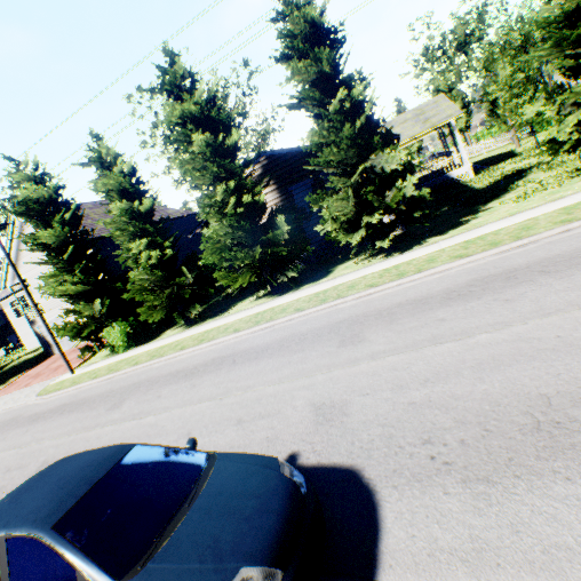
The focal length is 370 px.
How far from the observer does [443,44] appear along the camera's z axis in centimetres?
5605

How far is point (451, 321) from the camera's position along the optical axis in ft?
24.8

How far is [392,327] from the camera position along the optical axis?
849cm

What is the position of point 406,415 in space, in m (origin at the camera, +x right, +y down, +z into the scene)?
(1.65, 1.78, 5.45)

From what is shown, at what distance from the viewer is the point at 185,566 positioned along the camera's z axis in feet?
10.1

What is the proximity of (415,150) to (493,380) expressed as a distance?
42197mm

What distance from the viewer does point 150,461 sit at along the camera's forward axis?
4305 mm

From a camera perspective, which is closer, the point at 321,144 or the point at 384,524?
the point at 384,524

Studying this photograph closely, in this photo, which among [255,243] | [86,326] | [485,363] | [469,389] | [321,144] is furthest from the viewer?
[86,326]

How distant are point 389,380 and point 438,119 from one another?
24838 mm

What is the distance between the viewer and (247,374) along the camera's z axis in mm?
9512

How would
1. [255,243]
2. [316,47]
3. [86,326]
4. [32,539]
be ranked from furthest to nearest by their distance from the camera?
[86,326] > [255,243] > [316,47] > [32,539]

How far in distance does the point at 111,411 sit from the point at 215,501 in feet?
30.4

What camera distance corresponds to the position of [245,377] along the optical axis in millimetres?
9356

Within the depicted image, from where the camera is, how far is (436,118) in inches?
1017

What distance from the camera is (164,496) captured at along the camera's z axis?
3.84 meters

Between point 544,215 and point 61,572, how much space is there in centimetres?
1328

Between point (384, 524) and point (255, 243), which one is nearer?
point (384, 524)

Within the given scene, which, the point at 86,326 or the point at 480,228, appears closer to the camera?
the point at 480,228

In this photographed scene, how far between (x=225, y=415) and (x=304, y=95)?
483 inches

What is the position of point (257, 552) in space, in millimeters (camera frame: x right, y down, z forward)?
(-279, 2157, 3132)

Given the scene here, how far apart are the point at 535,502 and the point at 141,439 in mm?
7671

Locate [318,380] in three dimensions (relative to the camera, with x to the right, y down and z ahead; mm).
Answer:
(551, 1802, 7595)
